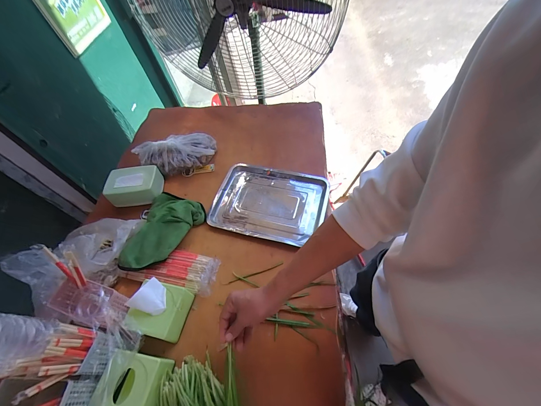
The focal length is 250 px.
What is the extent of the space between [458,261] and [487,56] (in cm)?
20.8

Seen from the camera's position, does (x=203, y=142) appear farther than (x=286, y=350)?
Yes

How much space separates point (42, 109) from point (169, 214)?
0.607m

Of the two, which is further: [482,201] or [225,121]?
[225,121]

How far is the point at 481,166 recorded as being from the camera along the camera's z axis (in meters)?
0.232

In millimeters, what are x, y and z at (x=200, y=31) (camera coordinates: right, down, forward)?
(-310, -758, 1102)

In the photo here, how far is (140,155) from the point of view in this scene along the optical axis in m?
0.878

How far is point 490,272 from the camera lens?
253 millimetres

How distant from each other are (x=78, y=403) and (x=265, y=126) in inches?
36.69

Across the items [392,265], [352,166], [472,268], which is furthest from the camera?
[352,166]

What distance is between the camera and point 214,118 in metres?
1.046

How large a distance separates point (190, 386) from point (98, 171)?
92.6 centimetres

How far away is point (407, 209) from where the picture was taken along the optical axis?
36.8 cm

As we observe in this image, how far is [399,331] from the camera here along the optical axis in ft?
1.442

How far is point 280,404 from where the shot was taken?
513 millimetres

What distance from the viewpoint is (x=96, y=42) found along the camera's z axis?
3.584ft

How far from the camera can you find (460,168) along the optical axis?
24.5 cm

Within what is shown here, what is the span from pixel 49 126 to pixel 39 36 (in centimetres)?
28.7

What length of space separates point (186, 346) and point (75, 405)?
20.3cm

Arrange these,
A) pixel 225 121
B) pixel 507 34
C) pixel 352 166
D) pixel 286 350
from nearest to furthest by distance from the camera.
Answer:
pixel 507 34
pixel 286 350
pixel 225 121
pixel 352 166

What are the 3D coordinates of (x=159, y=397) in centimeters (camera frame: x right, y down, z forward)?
(-21.3, 37.2, 47.5)

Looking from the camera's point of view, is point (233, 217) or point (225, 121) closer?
point (233, 217)

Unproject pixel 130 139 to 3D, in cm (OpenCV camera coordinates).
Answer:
(-70.5, -32.2, 125.5)
